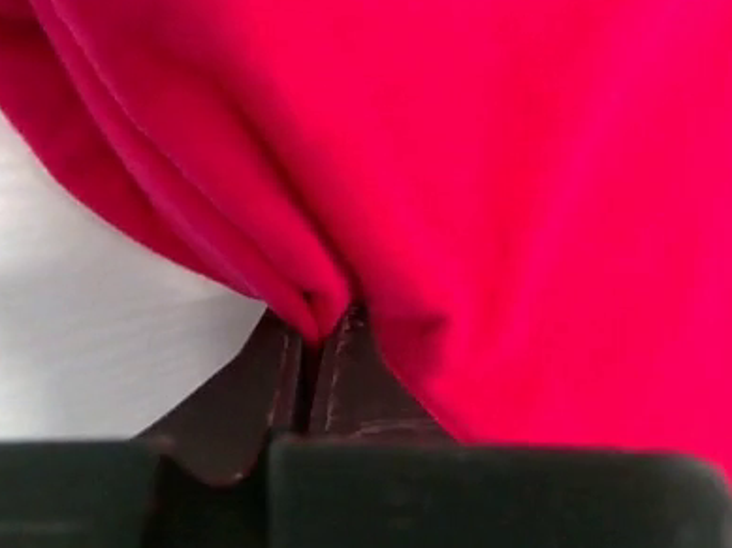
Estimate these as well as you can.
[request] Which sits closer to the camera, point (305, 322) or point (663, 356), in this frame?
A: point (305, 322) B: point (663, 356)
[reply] A
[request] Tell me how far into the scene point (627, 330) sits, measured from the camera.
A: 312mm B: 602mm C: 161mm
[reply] C
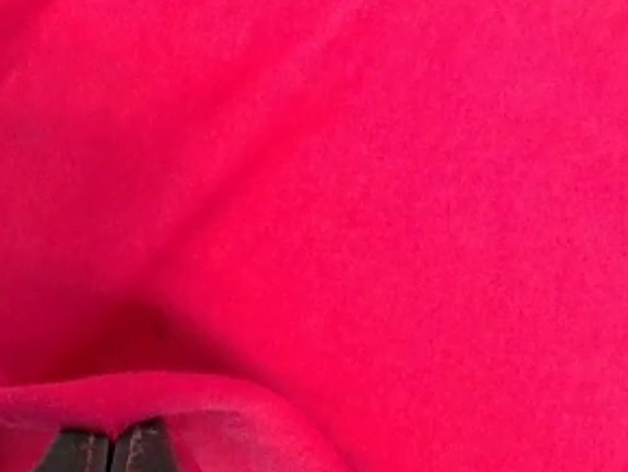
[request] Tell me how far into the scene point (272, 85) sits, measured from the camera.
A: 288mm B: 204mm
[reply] B
